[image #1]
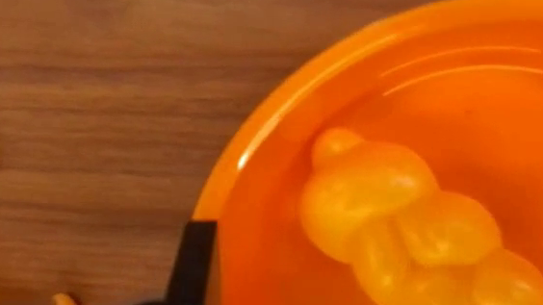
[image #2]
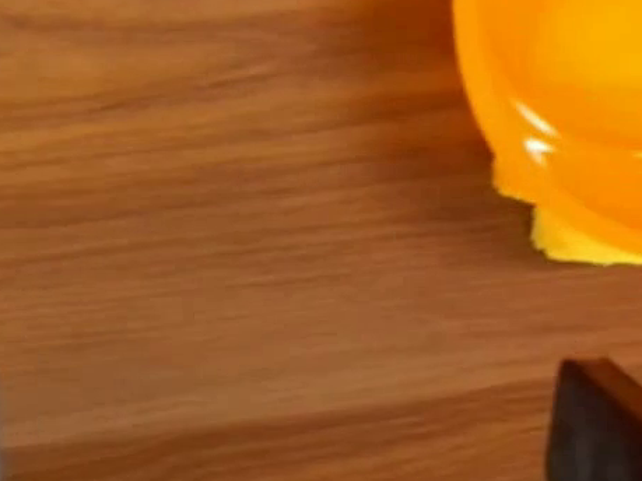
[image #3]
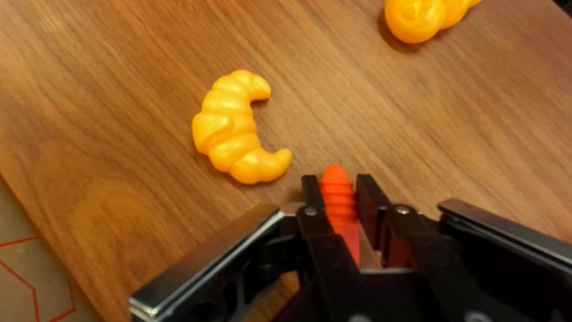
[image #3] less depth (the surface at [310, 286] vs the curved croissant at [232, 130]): The surface at [310, 286].
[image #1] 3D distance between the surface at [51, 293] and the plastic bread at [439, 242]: 5.1 inches.
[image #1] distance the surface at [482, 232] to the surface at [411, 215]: 0.8 inches.
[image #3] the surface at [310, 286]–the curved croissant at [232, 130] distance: 4.0 inches.
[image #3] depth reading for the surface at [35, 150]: 7.1 inches.
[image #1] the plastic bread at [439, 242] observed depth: 7.8 inches.
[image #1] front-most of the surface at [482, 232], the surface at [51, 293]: The surface at [482, 232].
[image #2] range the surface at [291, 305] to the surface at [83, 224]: 2.9 inches.
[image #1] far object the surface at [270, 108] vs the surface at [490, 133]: The surface at [490, 133].
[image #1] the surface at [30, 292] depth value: 9.4 inches.
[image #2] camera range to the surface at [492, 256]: 13.9 inches.
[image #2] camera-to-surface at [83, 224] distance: 12.3 inches.
